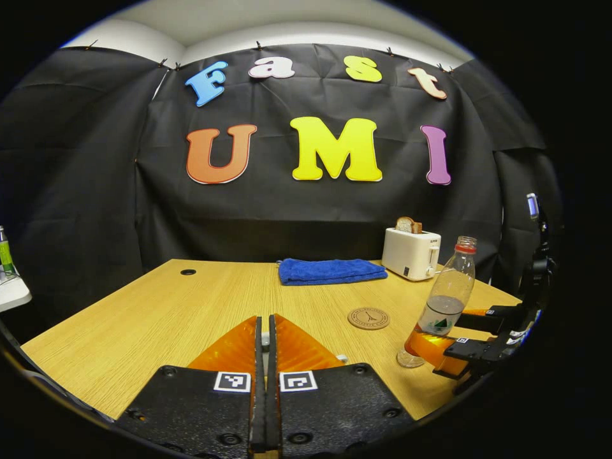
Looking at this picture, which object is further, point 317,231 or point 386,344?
point 317,231

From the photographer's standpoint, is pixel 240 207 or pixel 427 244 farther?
pixel 240 207

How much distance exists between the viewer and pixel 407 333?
0.985 feet

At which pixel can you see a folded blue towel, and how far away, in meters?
[331,271], 0.586 meters

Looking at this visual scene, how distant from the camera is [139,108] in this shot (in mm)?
570

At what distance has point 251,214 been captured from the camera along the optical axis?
2.302 ft

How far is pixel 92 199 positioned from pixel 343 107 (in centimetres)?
109.6

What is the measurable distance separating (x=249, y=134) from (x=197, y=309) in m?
0.724

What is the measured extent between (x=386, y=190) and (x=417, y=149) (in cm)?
28.3

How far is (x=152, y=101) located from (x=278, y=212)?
980mm

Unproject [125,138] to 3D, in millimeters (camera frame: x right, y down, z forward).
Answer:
(-768, -488, 542)

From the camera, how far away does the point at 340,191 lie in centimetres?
71.9

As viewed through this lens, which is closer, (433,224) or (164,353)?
(164,353)

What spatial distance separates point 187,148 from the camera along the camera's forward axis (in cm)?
68.8

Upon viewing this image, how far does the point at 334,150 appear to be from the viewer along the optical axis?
0.708m

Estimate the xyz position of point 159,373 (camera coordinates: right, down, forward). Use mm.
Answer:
(-58, 72, 48)

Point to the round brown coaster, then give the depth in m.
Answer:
[368, 317], 0.363 m

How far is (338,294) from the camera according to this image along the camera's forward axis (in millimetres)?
485

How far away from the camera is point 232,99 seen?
0.686 meters
